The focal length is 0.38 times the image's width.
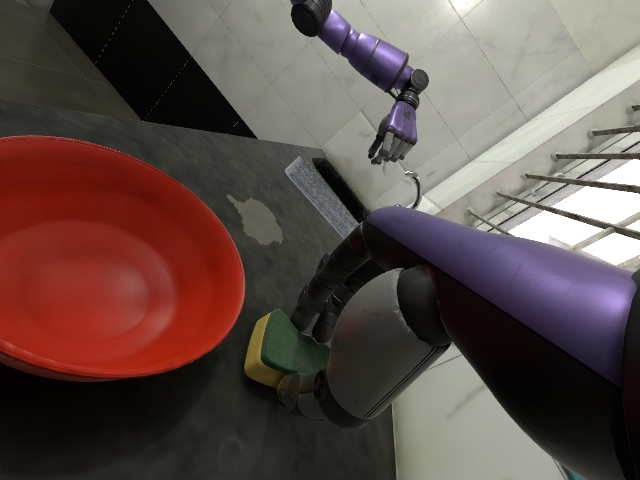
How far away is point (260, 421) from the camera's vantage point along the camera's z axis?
0.240 metres

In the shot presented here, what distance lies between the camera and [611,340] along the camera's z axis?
65 millimetres

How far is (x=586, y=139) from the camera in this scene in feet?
3.060

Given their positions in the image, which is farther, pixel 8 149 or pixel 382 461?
pixel 382 461

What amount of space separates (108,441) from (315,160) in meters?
1.237

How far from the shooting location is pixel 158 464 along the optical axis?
0.550ft

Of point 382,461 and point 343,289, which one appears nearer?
point 343,289

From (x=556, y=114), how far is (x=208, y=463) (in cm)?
160.1

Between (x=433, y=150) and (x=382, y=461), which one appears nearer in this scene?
(x=382, y=461)

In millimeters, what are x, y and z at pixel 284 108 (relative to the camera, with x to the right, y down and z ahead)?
(-208, -772, 1541)

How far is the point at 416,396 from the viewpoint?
1.401 feet

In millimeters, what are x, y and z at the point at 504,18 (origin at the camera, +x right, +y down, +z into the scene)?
(864, -1037, 1229)

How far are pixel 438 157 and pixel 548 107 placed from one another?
533 millimetres

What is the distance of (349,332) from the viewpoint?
0.136 meters

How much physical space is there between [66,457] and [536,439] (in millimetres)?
218

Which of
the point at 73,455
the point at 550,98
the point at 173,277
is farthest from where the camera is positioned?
the point at 550,98

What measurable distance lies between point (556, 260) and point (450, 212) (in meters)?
1.119

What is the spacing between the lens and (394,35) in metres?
1.332

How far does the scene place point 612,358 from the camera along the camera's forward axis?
2.51 inches

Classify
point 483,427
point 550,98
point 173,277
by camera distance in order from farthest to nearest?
1. point 550,98
2. point 483,427
3. point 173,277

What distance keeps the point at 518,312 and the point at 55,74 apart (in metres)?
2.163

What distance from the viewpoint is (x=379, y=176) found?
60.90 inches

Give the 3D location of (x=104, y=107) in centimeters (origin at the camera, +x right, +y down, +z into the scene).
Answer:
(-126.2, -77.6, 153.7)
